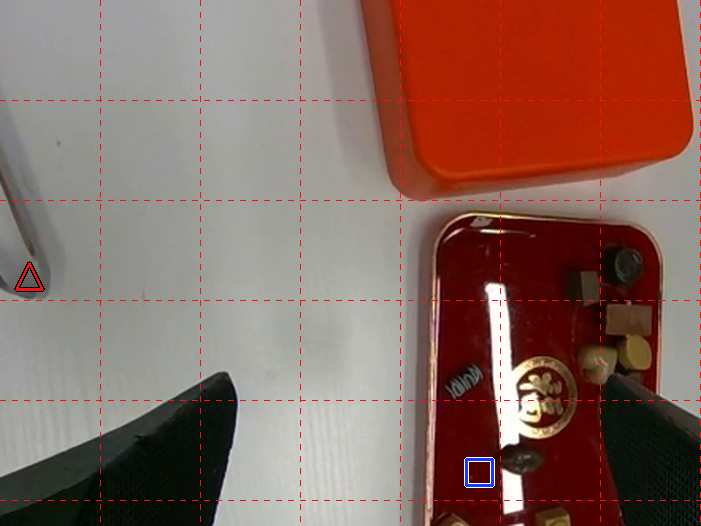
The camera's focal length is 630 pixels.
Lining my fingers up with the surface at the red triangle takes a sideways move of 21.4 cm to the left.
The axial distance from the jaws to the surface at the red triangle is 15.2 cm.
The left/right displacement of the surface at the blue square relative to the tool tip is 3.6 cm to the right.
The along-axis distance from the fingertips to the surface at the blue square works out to 10.2 cm.
